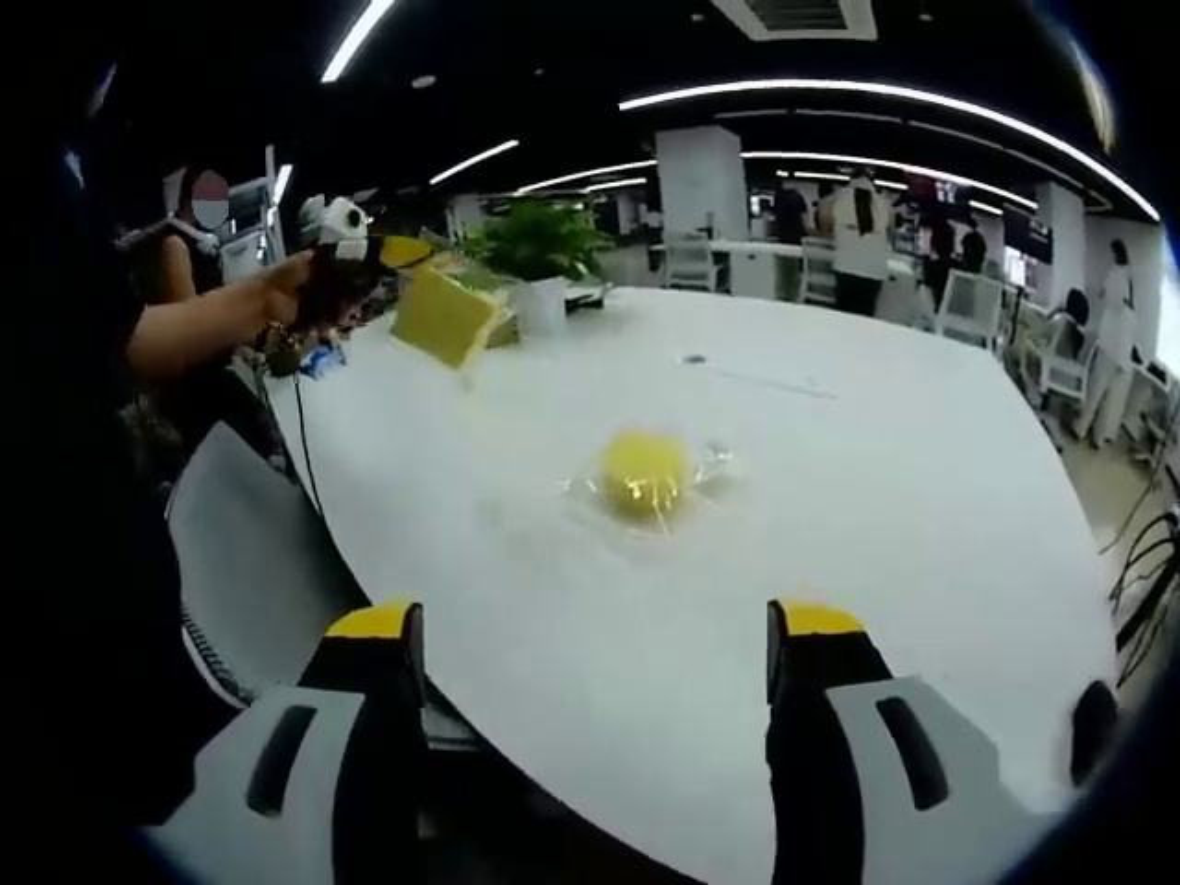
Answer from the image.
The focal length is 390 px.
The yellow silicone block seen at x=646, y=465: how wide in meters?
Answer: around 0.074 m
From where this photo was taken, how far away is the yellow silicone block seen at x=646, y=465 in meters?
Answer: around 0.345 m
